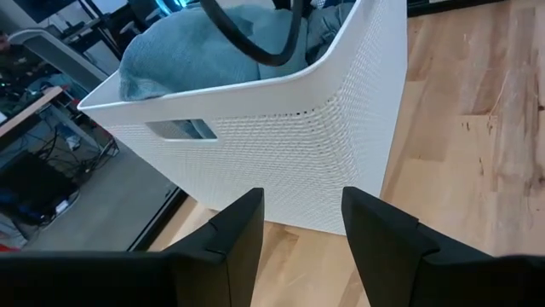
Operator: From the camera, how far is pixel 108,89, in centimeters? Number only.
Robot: 33.1
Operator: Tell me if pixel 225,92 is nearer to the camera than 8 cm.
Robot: Nope
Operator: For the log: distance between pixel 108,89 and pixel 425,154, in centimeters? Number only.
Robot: 40.4
